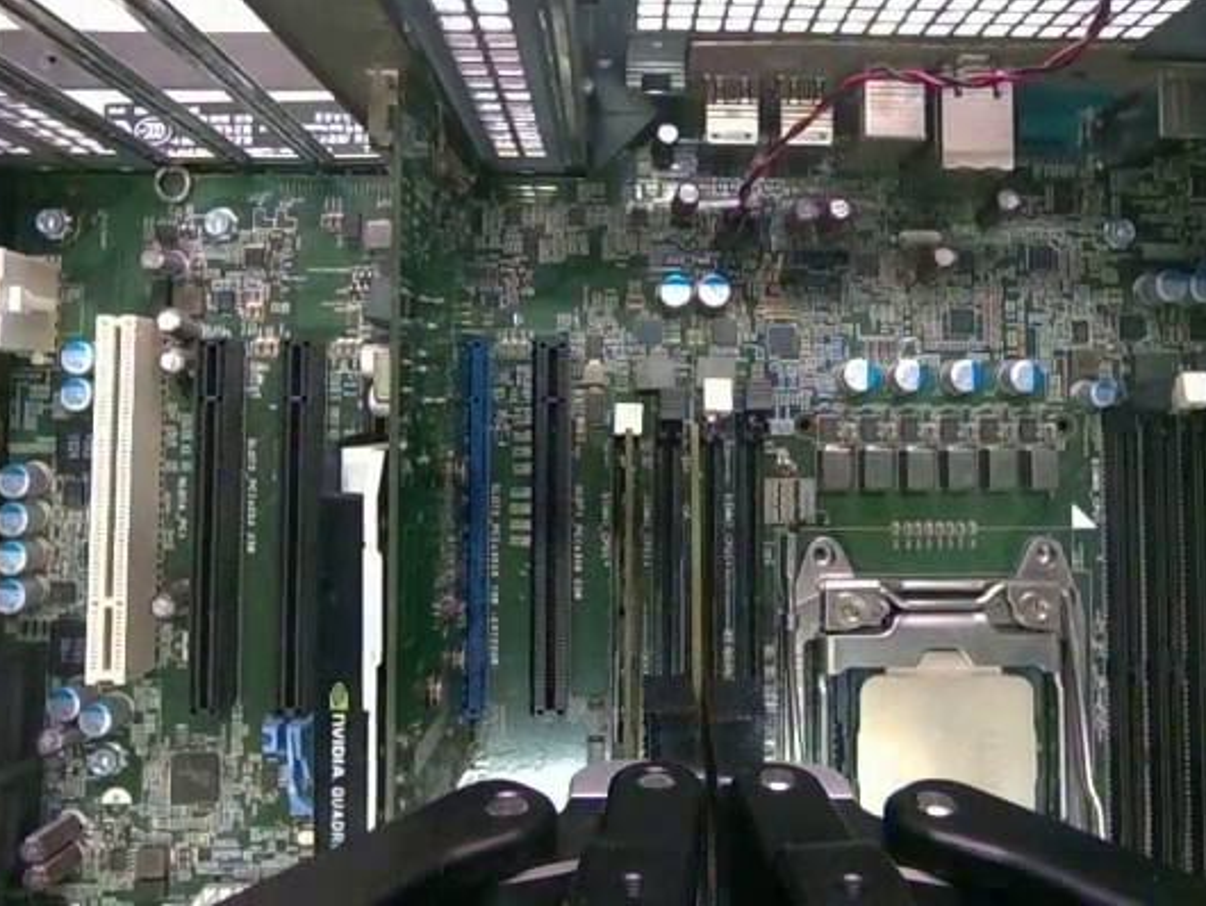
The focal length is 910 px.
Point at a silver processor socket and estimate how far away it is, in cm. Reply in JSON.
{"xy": [943, 688], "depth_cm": 21.7}
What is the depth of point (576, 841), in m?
0.105
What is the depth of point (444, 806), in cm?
10.0
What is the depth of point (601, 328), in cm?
22.7
